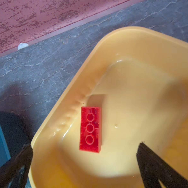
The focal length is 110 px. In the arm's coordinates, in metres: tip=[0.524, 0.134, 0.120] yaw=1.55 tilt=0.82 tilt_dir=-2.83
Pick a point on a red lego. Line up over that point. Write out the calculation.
Red lego: at (90, 129)
Where the gripper would land: (98, 139)
Error right in the picture ~ -0.013 m
Error up in the picture ~ 0.015 m
Picture right, in the arm's axes = (cos(yaw), sin(yaw)) = (cos(1.55), sin(1.55)) = (0.021, 1.000)
Picture up, in the arm's axes = (-sin(yaw), cos(yaw)) = (-1.000, 0.021)
Move = error right * picture right + error up * picture up = -0.013 * (0.021, 1.000) + 0.015 * (-1.000, 0.021) = (-0.015, -0.013) m
Target = tip + move = (0.524, 0.134) + (-0.015, -0.013) = (0.509, 0.121) m
Length of the move = sqrt((-0.015)**2 + (-0.013)**2) = 0.01985 m
Lined up already (within 0.02 m)? 0.01985 < 0.02, so yes
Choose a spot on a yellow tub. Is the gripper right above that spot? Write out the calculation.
Yellow tub: at (147, 46)
Where the gripper would land: (98, 139)
Error right in the picture ~ 0.081 m
Error up in the picture ~ 0.120 m
Picture right, in the arm's axes = (cos(yaw), sin(yaw)) = (cos(1.55), sin(1.55)) = (0.021, 1.000)
Picture up, in the arm's axes = (-sin(yaw), cos(yaw)) = (-1.000, 0.021)
Move = error right * picture right + error up * picture up = 0.081 * (0.021, 1.000) + 0.120 * (-1.000, 0.021) = (-0.118, 0.084) m
Target = tip + move = (0.524, 0.134) + (-0.118, 0.084) = (0.406, 0.218) m
Length of the move = sqrt((-0.118)**2 + 0.084**2) = 0.145 m
Lined up (within 0.02 m)? 0.145 >= 0.02, so no
